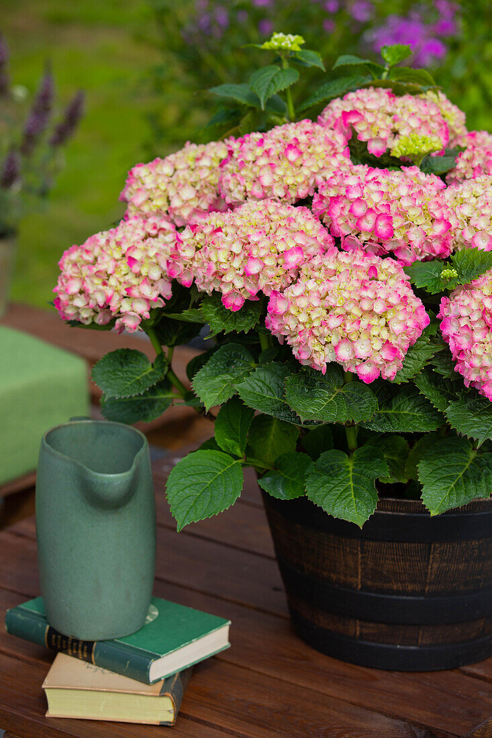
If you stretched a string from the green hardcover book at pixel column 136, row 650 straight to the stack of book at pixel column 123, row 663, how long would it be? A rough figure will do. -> 2 centimetres.
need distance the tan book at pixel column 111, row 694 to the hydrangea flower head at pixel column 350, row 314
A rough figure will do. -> 43 centimetres.
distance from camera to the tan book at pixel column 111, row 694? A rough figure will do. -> 134 centimetres.
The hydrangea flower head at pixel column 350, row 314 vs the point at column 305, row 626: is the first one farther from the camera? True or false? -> False.
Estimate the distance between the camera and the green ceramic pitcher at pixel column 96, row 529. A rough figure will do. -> 134 centimetres.
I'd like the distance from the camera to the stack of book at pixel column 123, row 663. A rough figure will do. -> 135 centimetres.
